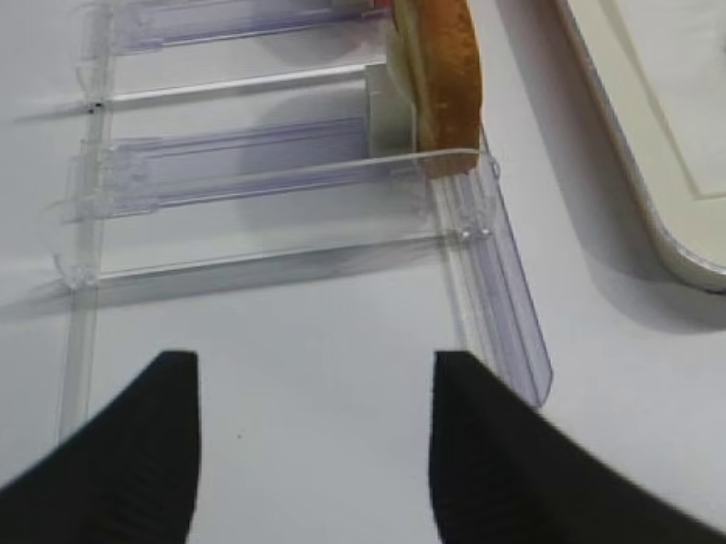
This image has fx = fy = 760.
Q: Range to the spot at pixel 593,214, in m? Just the number.
A: 0.315
Q: At what distance from the camera does the spot at pixel 585,527 appear, in m? Just the number.
A: 0.073
Q: Distance of the spot at pixel 360,59 from camera < 0.8m?
A: yes
Q: What's nearer the camera in this picture, the spot at pixel 608,540 or the spot at pixel 686,205?
A: spot at pixel 608,540
